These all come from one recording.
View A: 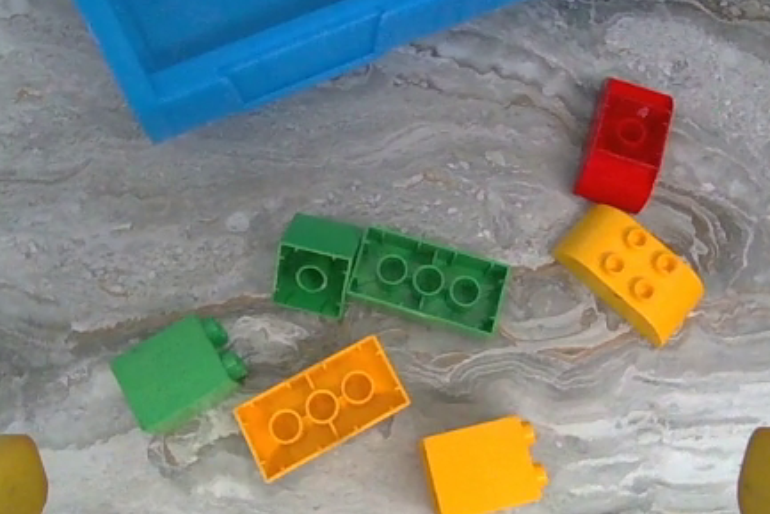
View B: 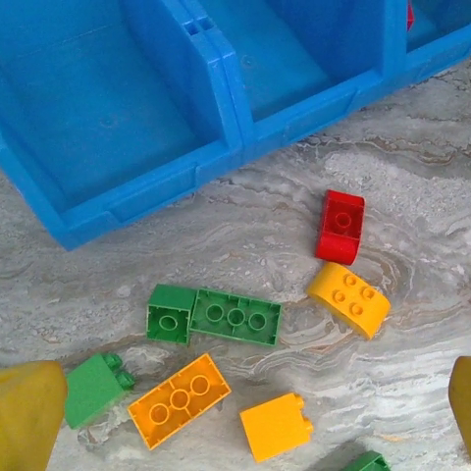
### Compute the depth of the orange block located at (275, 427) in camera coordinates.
0.249 m

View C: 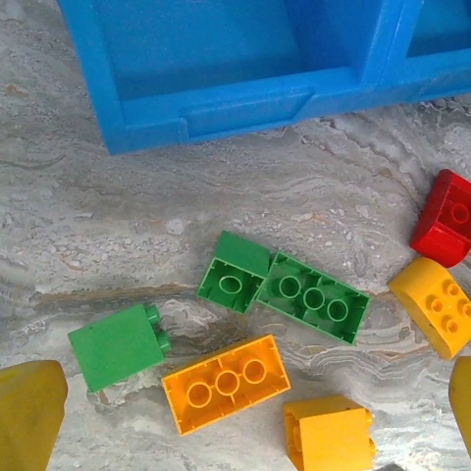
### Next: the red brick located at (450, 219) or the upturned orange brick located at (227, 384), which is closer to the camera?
the upturned orange brick

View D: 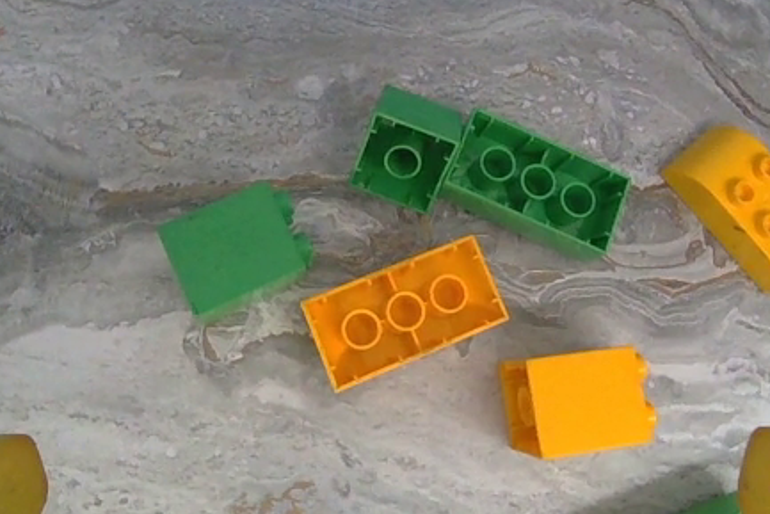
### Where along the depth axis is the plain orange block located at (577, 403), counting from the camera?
0.225 m

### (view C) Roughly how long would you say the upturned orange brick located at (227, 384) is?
0.064 m

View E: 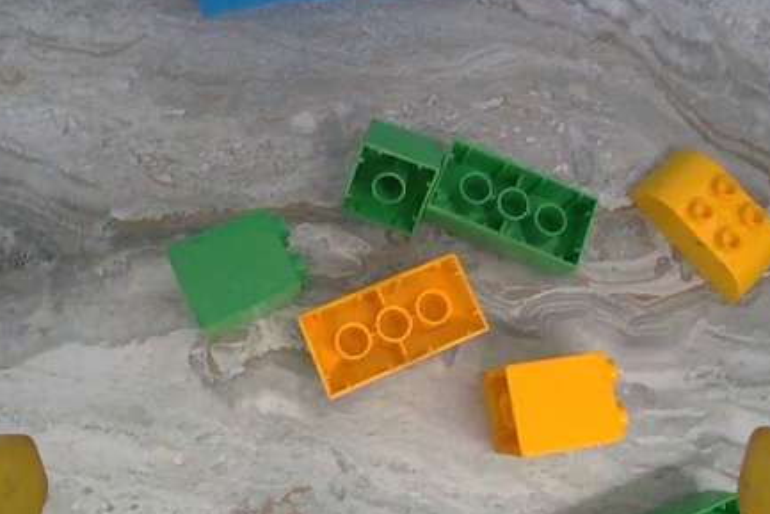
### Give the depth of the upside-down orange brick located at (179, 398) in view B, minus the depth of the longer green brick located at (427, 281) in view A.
-0.041 m

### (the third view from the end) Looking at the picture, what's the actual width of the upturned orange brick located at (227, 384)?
0.032 m

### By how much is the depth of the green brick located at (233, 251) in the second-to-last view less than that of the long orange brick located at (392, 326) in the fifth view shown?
0.038 m

